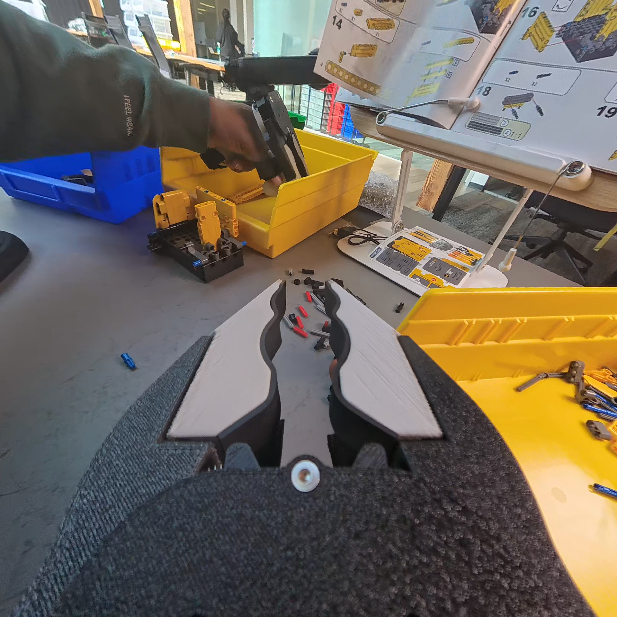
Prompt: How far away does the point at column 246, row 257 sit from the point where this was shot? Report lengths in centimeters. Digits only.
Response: 35.1

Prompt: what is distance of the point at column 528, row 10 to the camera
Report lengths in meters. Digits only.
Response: 0.225

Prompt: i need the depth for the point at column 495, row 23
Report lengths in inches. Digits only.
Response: 9.1

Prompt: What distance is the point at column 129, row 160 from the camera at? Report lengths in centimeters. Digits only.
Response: 35.1

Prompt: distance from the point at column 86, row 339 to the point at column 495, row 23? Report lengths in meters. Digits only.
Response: 0.460

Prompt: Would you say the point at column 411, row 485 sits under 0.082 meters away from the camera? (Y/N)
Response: Y.

